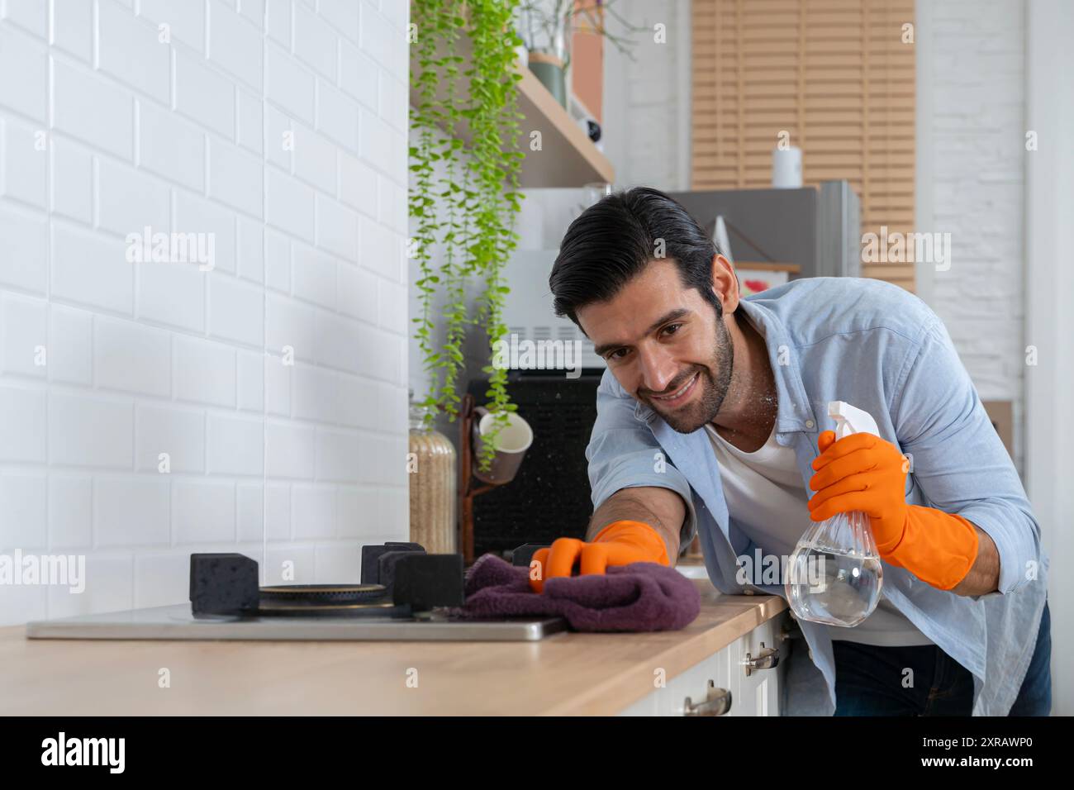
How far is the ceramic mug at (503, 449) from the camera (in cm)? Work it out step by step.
Edges: (484, 407), (484, 483)
Real span ≈ 15.7 cm
Apparent span = 483 - 407 = 76 px
Focal length ≈ 1190 px
Depth = focal length · real span / apparent span = 1190 · 15.7 / 76 = 245.8 cm
